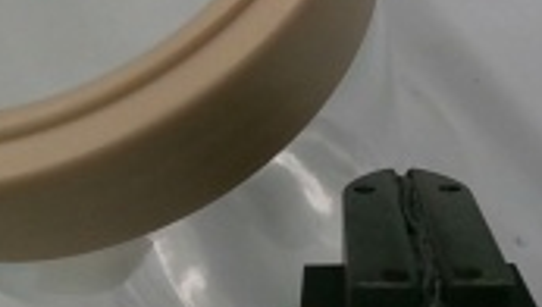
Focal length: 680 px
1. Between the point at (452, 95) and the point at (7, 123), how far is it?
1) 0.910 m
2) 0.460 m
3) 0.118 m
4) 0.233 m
3
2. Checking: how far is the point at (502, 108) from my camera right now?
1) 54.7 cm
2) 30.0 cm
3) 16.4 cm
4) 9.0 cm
3
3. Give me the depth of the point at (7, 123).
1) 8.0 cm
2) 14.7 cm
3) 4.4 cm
1
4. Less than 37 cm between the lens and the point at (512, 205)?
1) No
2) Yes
2
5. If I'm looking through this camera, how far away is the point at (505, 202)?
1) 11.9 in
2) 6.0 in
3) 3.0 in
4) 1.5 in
2
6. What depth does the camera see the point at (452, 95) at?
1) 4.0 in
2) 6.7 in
2
